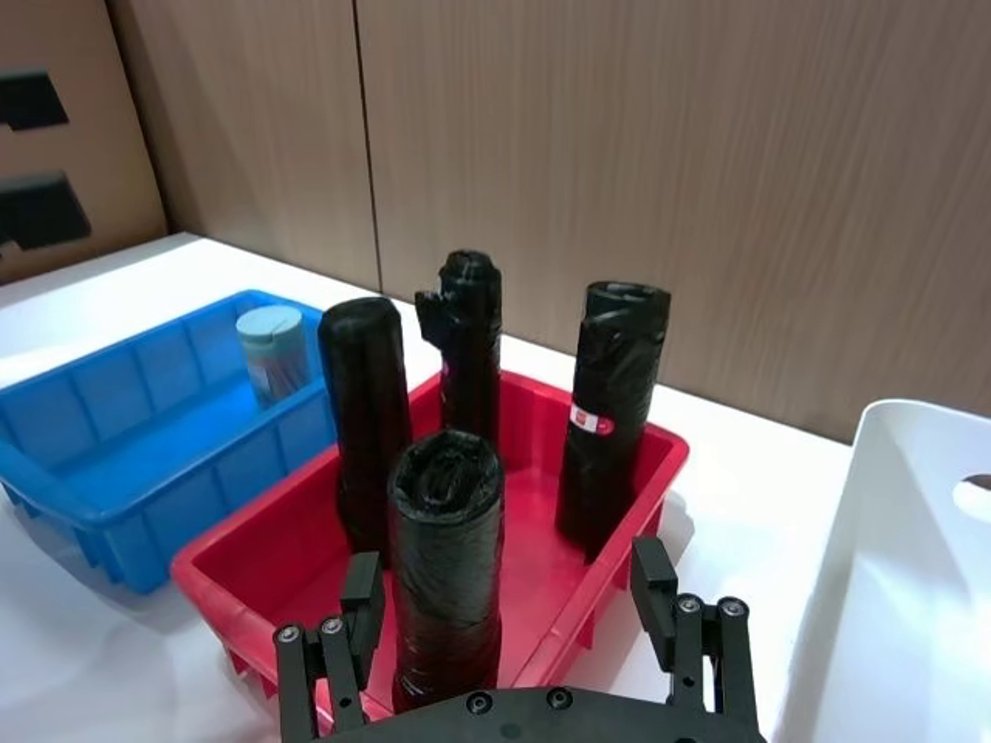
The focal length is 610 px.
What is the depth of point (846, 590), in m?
0.362
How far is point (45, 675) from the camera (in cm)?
31.3
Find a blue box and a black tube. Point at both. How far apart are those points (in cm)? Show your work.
Blue box: pixel (140, 441), depth: about 46.8 cm
Black tube: pixel (449, 479), depth: about 20.6 cm
Gap in the image plane: about 25.9 cm
Depth gap = 46.8 - 20.6 = 26.2 cm
Distance = sqrt(gap in the image plane^2 + depth gap^2) = sqrt(25.9^2 + 26.2^2) = 36.8 cm
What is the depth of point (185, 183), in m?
0.820
